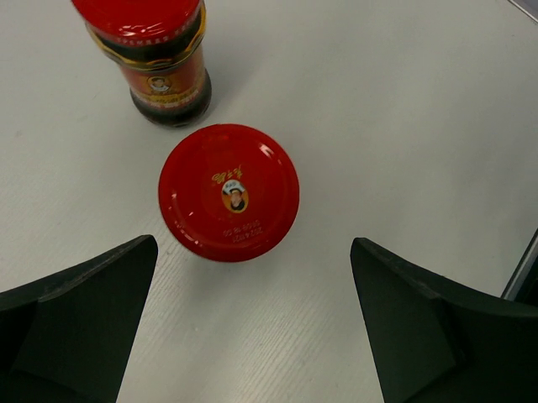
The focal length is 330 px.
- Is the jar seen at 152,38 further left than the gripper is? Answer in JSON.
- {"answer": true}
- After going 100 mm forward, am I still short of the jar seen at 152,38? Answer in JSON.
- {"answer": false}
